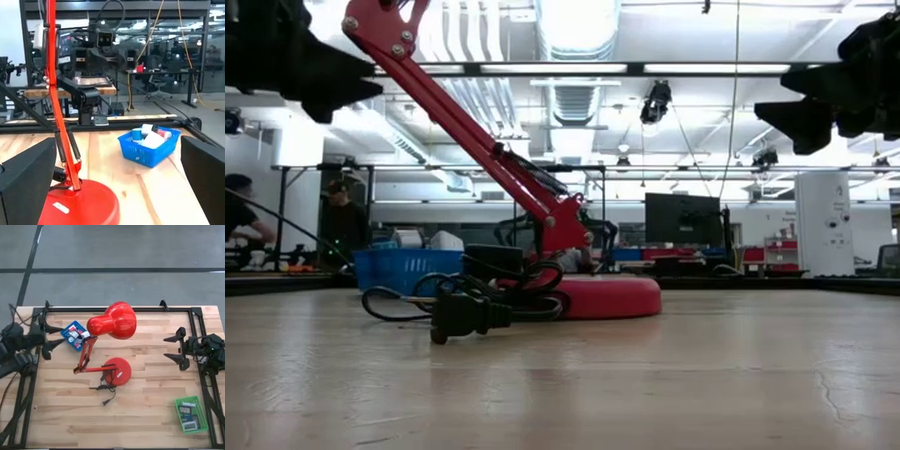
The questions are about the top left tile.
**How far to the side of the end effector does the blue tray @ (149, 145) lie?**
right 9.8 centimetres

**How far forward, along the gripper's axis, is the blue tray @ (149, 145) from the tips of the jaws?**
approximately 34.5 centimetres

